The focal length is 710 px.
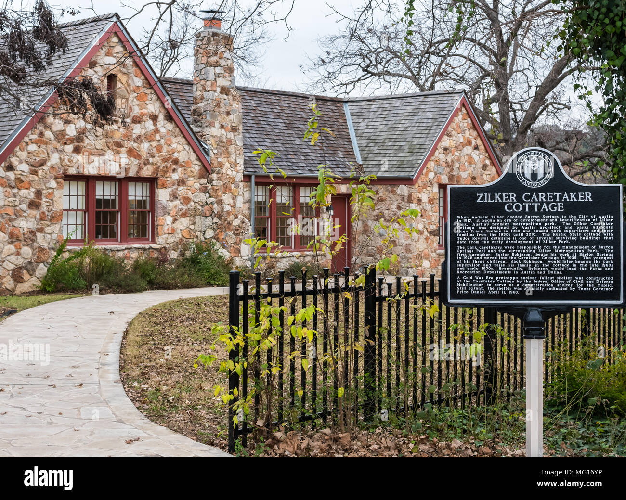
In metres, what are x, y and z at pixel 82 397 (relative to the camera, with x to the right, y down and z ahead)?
(-2.39, 1.53, 7.37)

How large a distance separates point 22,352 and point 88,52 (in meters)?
8.67

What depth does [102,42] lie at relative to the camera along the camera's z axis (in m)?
15.9

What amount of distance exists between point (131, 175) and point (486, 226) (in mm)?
12669

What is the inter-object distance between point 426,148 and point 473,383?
14.6 metres

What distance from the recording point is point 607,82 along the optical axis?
279 inches

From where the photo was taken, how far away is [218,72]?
1838 centimetres

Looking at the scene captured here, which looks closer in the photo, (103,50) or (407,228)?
(407,228)

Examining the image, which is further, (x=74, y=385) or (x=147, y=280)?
(x=147, y=280)

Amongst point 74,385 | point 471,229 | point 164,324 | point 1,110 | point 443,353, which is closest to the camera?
point 471,229

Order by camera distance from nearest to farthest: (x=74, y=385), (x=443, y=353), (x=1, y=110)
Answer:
(x=443, y=353)
(x=74, y=385)
(x=1, y=110)

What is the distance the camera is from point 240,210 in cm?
1903

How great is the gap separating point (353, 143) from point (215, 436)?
17685mm

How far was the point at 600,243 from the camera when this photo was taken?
5371 millimetres

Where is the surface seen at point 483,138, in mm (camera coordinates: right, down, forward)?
(5524, -3610, 23047)

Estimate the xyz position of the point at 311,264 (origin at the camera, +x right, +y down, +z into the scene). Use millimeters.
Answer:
(-33, 408, 19391)

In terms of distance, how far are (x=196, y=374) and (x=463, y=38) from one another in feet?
19.9

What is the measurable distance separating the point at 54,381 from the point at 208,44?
1216 cm

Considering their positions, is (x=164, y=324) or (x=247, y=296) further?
(x=164, y=324)

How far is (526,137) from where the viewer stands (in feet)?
104

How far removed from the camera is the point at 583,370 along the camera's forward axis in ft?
23.5

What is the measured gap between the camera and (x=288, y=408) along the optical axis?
6211mm

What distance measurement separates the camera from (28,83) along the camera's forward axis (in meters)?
10.5
